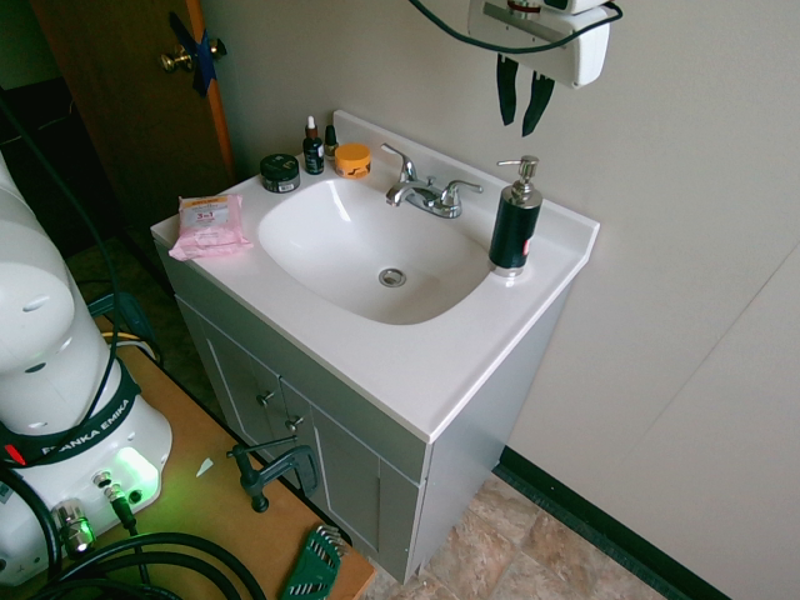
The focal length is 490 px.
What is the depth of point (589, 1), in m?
0.487
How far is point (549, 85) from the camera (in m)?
0.604
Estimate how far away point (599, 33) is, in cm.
51.2
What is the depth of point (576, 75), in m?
0.539
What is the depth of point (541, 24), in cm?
55.1
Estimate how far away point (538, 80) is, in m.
0.600
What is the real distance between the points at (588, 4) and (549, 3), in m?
0.041
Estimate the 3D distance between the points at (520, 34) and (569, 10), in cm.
9.1
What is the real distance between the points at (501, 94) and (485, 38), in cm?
7.3
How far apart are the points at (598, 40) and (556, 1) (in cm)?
5.9
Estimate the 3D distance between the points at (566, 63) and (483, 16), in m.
0.144
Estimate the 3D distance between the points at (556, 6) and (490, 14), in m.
0.122
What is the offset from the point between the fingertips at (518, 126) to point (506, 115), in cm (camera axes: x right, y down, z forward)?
-1.5, -1.6, 0.2
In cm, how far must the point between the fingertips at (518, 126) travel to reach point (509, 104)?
3.2
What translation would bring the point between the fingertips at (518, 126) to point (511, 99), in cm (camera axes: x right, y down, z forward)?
-1.2, -3.3, -1.3
